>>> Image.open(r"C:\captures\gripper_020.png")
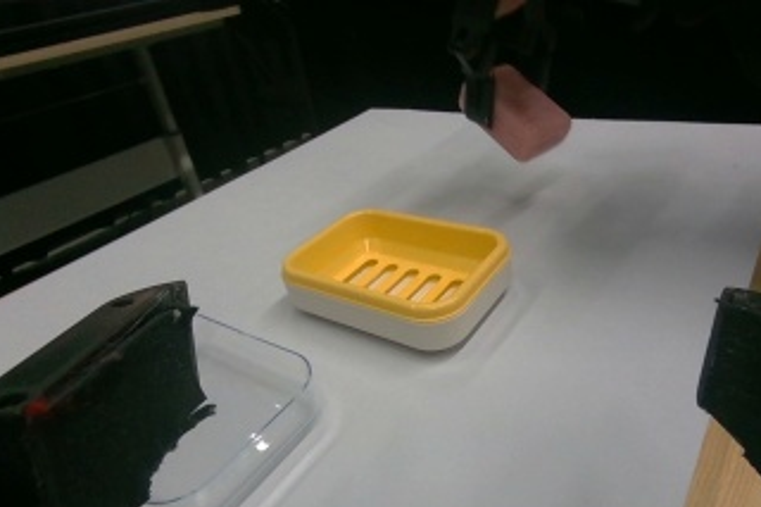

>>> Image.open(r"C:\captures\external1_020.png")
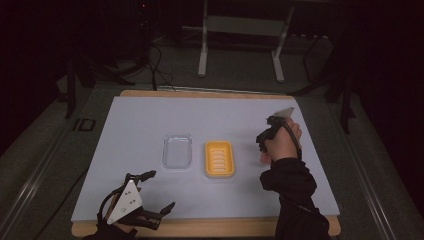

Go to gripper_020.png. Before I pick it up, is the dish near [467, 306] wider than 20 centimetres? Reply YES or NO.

NO

